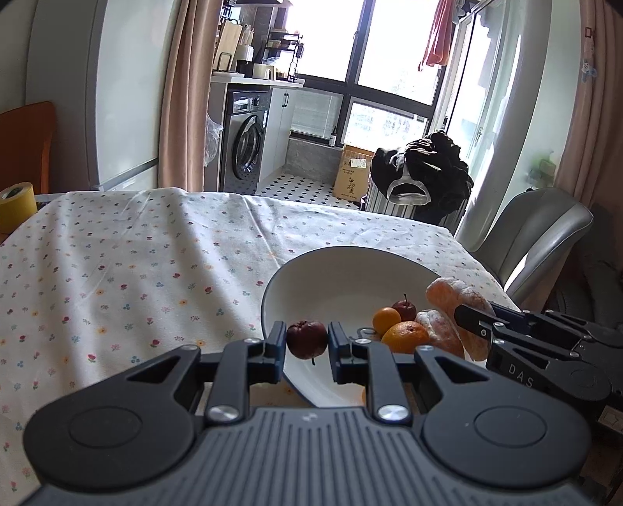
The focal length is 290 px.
please estimate depth for the white flowered cloth located at column 136, row 253
Report lengths in centimetres. Answer: about 28.2 cm
Distance between the grey chair located at column 537, row 238 and the white plate located at column 335, row 273 please
Report lengths in centimetres. Answer: about 99.5 cm
Is the grey chair located at column 537, row 238 less than 50 cm from the camera? Answer: no
How much extra distance from the camera does the white plate located at column 335, row 273 have compared with the peeled orange segment located at column 440, row 335? Report lengths in centimetres. Answer: about 6.7 cm
Of the two, the small dark red fruit located at column 307, row 339 and pixel column 487, row 155, which is closest to the camera? Answer: the small dark red fruit located at column 307, row 339
What is the distance between the camera and pixel column 114, row 459? Report lengths in centimetres. Answer: about 3.7 cm
